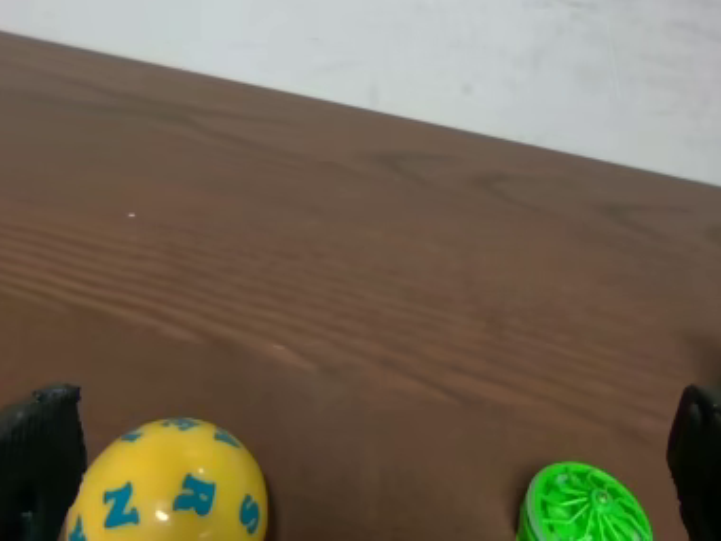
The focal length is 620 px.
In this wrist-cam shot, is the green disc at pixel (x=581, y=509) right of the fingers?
Yes.
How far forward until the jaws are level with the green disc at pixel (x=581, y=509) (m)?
0.095
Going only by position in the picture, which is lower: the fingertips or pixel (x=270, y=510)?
Pixel (x=270, y=510).
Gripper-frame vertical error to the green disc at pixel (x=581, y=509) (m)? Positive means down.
0.146
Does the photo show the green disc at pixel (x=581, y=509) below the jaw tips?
Yes.
